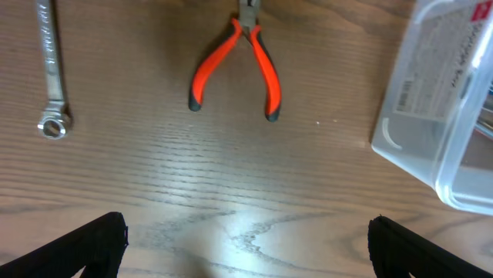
- Reading across the image the way English is read, which one comes later, the wrench at <55, 123> or the pliers at <243, 26>?
a: the pliers b: the wrench
- a: the pliers
- When laying out callouts, which side of the wrench at <55, 123>, right or left, is nearer the gripper?
a: right b: left
- a: right
